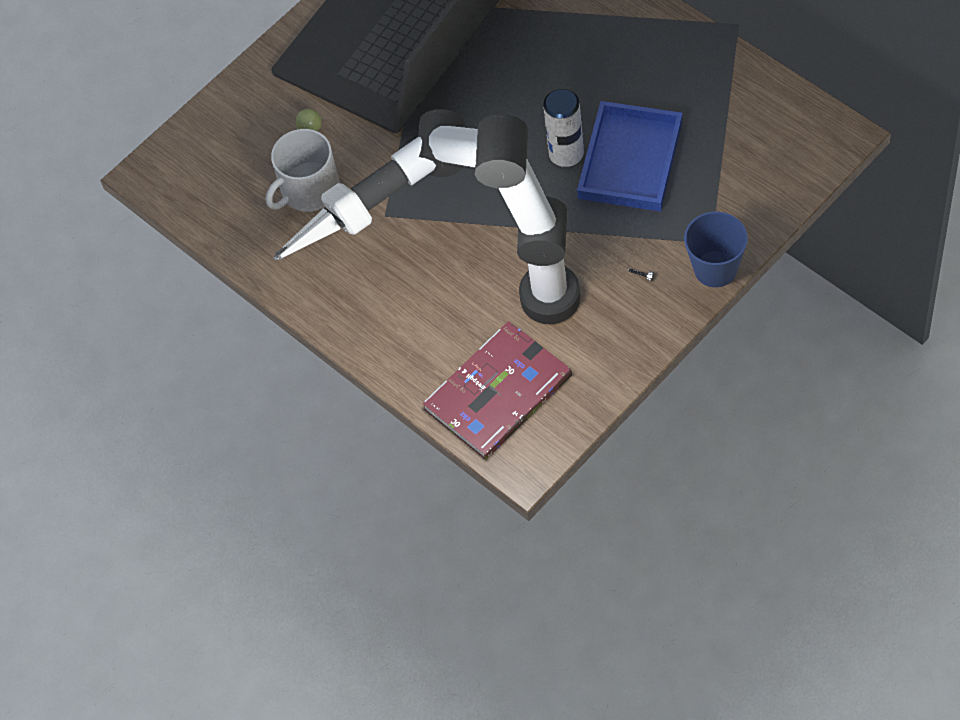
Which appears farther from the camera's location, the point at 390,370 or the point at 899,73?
the point at 899,73

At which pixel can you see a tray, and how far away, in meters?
[630,156], 3.382 meters

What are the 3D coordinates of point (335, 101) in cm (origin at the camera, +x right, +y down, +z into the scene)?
(-22.3, -39.9, 347.3)

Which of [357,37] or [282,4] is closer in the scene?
[357,37]

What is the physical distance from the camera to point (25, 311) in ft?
14.423

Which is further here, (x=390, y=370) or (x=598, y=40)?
(x=598, y=40)

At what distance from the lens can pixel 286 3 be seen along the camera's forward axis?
4713 millimetres

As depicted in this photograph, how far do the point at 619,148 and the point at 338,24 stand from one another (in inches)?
19.91

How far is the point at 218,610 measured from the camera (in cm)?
404.6

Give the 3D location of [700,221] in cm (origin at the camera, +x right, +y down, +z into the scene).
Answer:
(31.7, -19.9, 323.0)

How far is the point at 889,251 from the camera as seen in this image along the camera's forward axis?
13.177 feet

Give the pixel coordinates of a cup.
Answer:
(715, 247)

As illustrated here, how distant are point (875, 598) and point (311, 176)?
1.326 meters

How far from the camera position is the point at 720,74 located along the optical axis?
3.445 meters

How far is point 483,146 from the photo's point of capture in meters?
2.926

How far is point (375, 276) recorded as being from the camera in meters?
3.323

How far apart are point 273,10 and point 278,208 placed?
1.437m

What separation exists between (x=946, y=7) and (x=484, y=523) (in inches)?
50.93

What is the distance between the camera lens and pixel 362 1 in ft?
11.690
